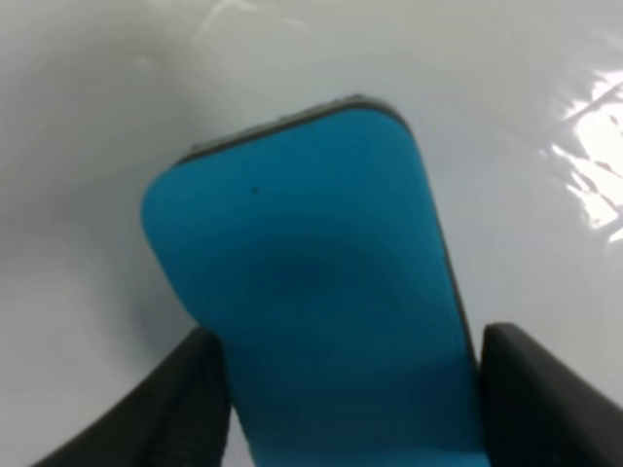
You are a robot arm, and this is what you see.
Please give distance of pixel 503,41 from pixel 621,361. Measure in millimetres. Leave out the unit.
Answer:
94
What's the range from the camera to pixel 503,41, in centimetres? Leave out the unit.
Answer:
14.4
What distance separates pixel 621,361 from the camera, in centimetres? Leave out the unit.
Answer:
16.6
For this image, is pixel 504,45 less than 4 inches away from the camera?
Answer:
no
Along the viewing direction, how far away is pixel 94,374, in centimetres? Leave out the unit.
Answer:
16.1
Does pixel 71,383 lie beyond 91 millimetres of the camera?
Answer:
yes
